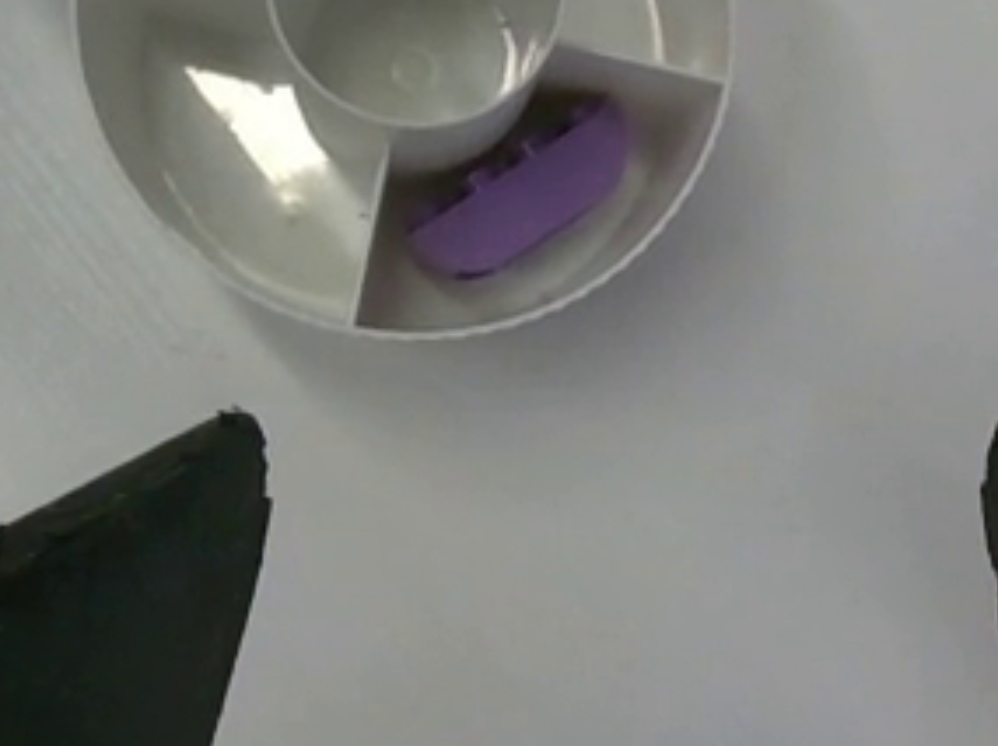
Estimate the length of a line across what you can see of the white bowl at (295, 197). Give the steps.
Actual size ~ 14.8 cm
Opposite edges: (75, 17), (730, 17)
Size in the image = 730 - 75 = 655 px
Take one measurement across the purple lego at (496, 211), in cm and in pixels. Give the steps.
Actual size ~ 6.2 cm
Opposite edges: (422, 265), (624, 121)
Size in the image = sqrt((624 - 422)**2 + (265 - 121)**2) = 248 px
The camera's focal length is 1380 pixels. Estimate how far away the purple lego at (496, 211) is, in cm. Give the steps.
Distance = focal length * actual size / size in the image = 1380 * 6.2 / 248 = 34.5 cm
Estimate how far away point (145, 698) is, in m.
0.117
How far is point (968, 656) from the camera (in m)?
0.427
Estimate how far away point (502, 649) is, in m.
0.399
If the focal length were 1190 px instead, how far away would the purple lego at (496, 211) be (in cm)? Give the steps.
Distance = focal length * actual size / size in the image = 1190 * 6.2 / 248 = 29.8 cm
